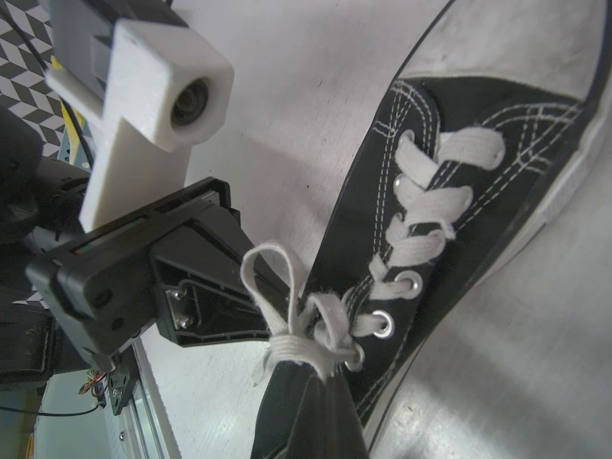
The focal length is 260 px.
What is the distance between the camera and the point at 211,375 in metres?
0.222

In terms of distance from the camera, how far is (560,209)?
0.098 metres

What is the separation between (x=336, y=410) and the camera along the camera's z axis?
0.072 metres

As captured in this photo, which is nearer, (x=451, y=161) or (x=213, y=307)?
(x=451, y=161)

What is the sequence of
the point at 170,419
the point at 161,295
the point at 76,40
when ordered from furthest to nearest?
the point at 170,419 → the point at 161,295 → the point at 76,40

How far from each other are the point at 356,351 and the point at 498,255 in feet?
0.197

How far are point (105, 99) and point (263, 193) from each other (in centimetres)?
13.0

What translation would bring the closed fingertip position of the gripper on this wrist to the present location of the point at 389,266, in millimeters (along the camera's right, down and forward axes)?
(28, -40, 5)

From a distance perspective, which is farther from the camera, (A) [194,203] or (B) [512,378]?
(A) [194,203]

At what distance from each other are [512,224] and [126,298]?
0.514ft

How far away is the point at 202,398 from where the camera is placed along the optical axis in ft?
0.738

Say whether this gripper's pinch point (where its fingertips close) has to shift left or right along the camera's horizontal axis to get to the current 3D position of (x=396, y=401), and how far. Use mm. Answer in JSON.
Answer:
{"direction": "right", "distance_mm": 41}

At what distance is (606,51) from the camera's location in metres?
0.081

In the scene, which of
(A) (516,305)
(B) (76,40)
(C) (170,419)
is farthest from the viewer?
(C) (170,419)

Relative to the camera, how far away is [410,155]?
0.348 ft

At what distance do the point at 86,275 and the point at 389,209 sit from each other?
12.3 cm

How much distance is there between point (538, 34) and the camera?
0.292 feet

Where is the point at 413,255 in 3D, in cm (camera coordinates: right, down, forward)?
(3.8, 0.9, 9.3)

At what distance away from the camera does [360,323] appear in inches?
3.87

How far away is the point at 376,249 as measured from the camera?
0.116 m

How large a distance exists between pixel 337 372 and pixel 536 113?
0.346 feet

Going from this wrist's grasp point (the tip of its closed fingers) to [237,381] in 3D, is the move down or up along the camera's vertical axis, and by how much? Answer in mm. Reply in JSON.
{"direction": "down", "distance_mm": 60}

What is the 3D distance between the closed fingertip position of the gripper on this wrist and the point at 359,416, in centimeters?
2.4

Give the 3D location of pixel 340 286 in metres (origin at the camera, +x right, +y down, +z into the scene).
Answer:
(0.018, 0.027, 0.132)

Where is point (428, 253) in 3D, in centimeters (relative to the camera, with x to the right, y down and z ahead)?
(4.3, 0.8, 9.1)

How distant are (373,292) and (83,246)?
12.1 centimetres

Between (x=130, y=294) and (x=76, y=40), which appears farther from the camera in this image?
(x=130, y=294)
